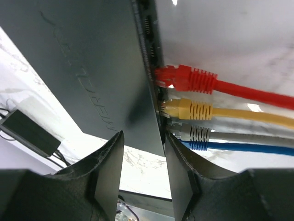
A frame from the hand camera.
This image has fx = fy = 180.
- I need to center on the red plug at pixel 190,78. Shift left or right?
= right
